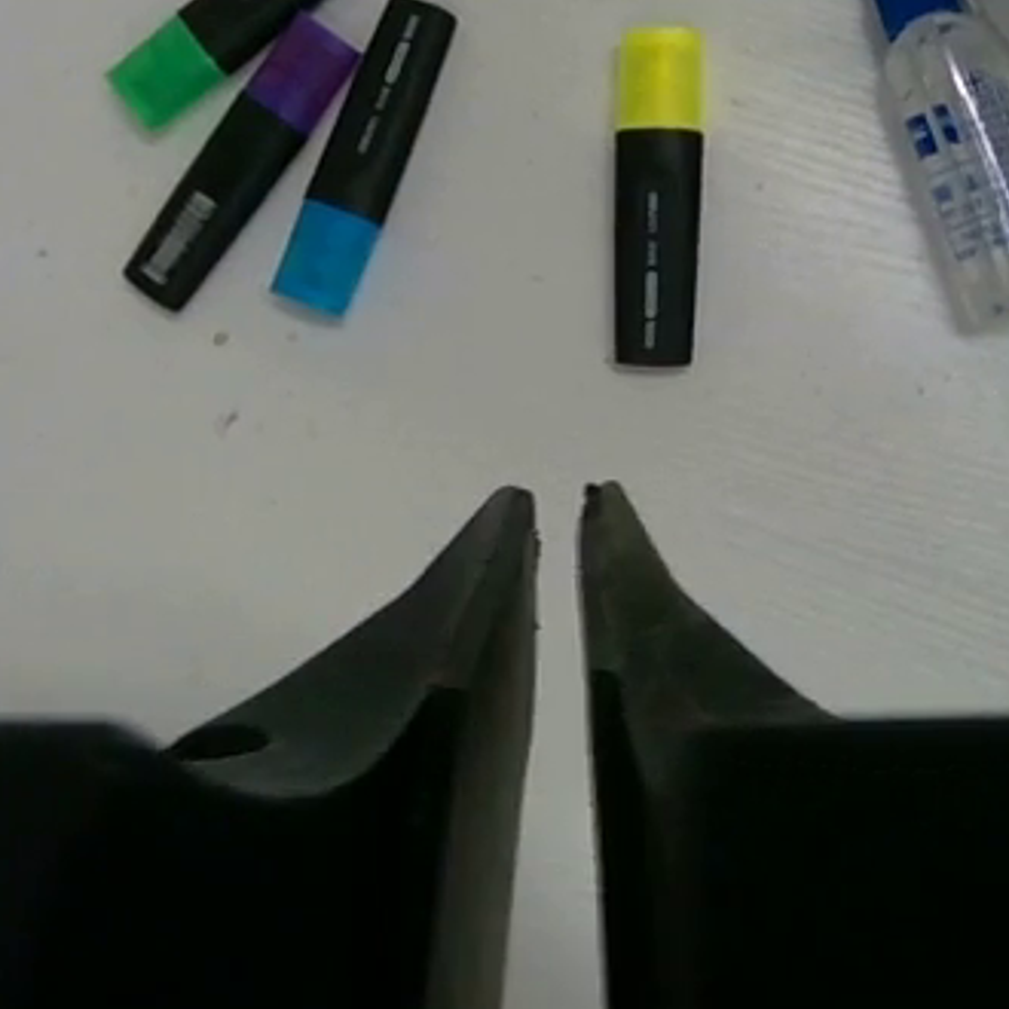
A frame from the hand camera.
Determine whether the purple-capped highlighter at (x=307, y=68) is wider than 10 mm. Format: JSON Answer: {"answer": true}
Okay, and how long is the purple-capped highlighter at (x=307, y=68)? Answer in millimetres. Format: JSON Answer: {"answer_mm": 102}
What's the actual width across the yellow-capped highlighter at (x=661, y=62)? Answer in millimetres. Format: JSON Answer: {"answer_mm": 26}
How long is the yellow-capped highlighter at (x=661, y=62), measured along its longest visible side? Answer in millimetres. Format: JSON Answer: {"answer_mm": 103}
